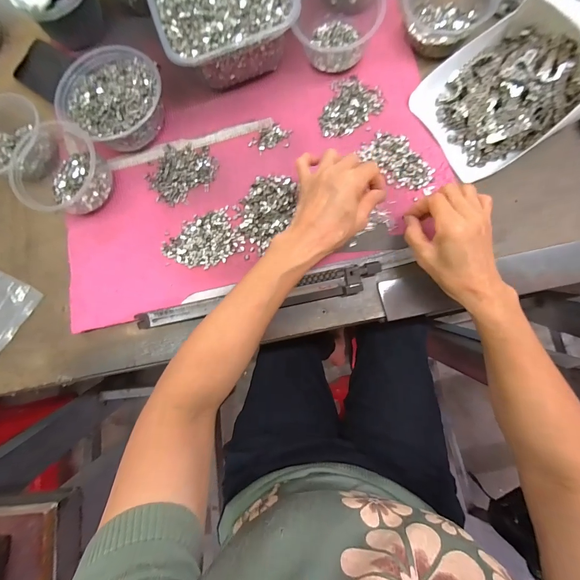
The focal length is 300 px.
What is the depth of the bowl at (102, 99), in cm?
40.9
